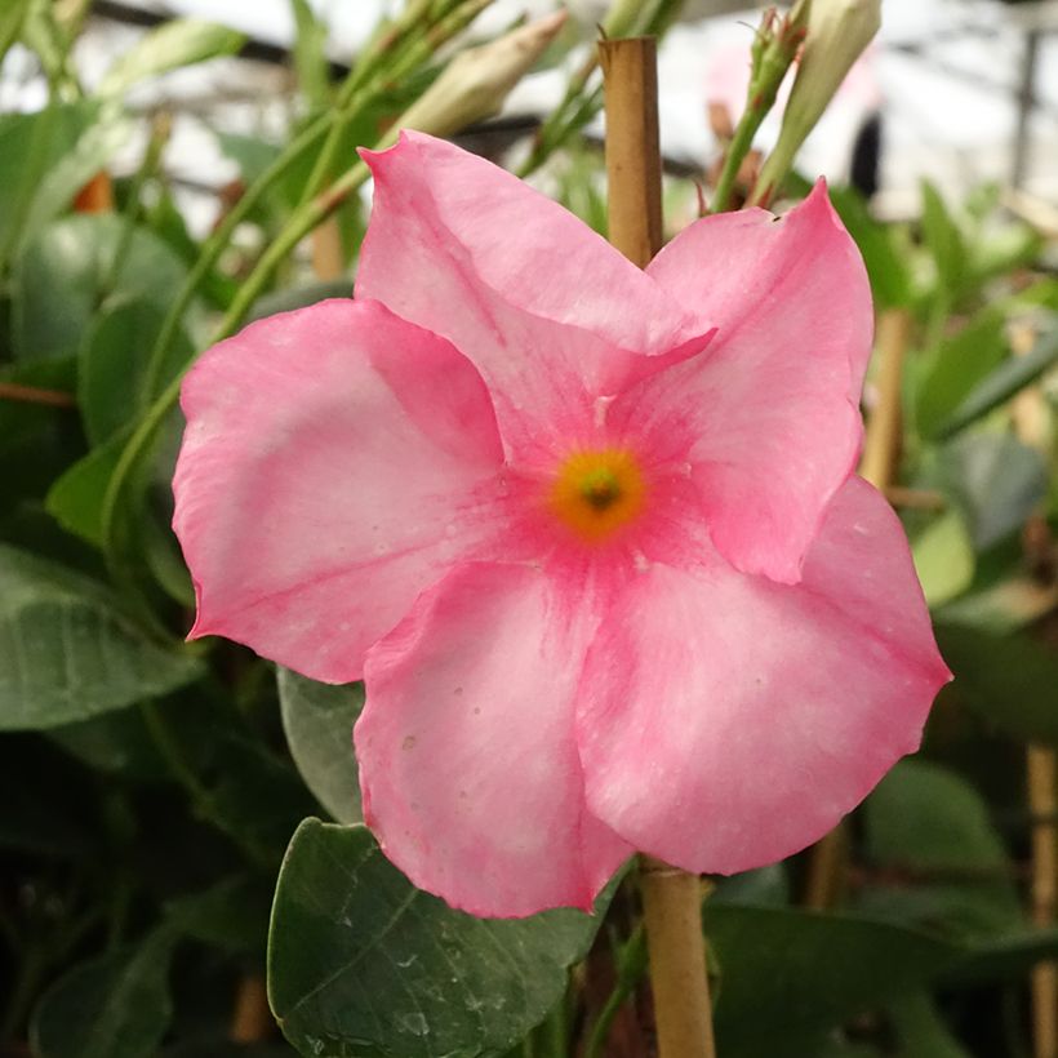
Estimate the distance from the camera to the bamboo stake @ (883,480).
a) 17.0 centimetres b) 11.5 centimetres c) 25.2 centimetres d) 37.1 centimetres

d

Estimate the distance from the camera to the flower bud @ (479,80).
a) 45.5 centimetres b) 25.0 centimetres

b

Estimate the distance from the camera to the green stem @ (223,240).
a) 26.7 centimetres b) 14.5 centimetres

a

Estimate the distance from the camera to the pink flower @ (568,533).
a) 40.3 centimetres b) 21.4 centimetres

b

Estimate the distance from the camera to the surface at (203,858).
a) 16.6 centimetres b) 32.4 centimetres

b

